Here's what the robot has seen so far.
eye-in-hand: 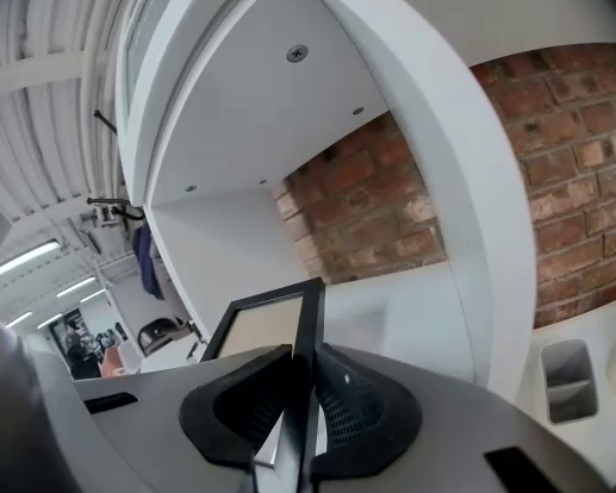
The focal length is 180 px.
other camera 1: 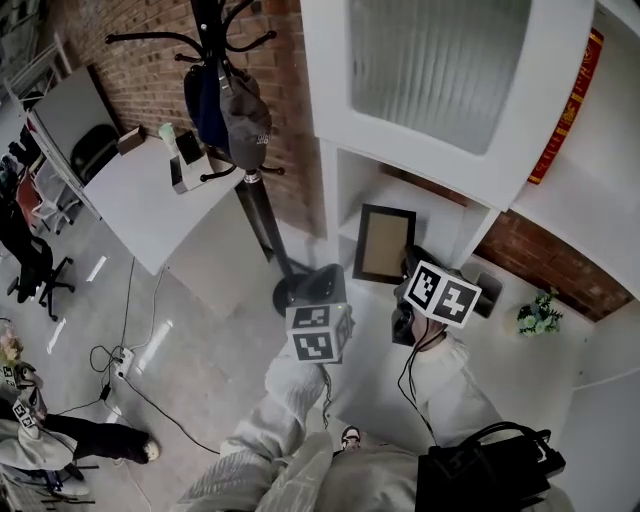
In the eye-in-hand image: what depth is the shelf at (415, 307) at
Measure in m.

0.177

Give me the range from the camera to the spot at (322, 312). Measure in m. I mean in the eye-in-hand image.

0.131

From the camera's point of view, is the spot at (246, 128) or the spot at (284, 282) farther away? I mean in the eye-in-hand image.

spot at (284, 282)

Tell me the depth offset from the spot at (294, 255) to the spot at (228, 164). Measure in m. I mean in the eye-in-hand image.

-0.163

